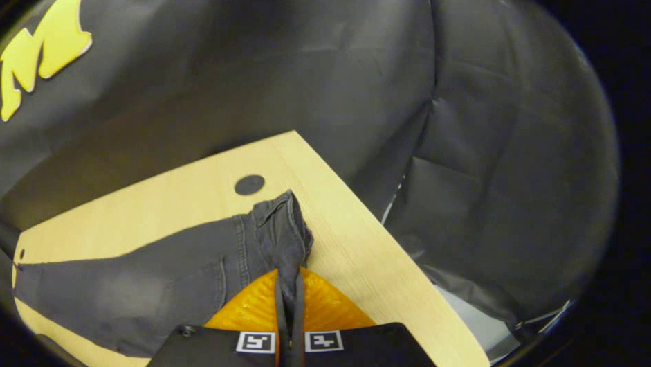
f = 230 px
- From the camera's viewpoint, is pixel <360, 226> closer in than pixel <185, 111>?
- Yes.
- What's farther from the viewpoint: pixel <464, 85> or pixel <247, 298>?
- Pixel <464, 85>.
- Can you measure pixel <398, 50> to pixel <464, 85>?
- 215 mm.
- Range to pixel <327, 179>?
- 358 mm.
